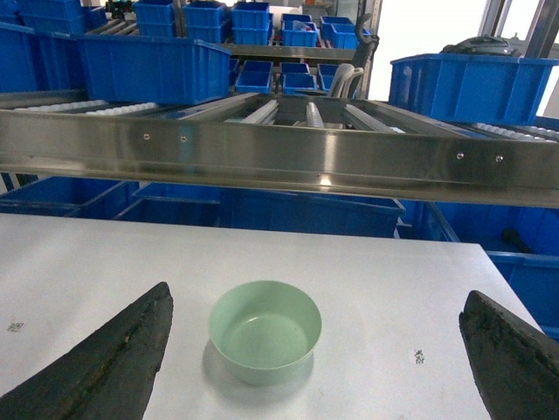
The distance from the camera to the spot at pixel (262,104) minus the distance to the spot at pixel (189,350) comes out to 93.6 centimeters.
The spot at pixel (122,373) sits 7.3 centimeters from the camera.
In camera coordinates, the spot at pixel (105,270) has a depth of 49.9 centimeters.
The depth of the spot at pixel (318,367) is 37.1 centimeters.
Comparing the spot at pixel (203,404) with the spot at pixel (259,101), the nearer to the camera is the spot at pixel (203,404).
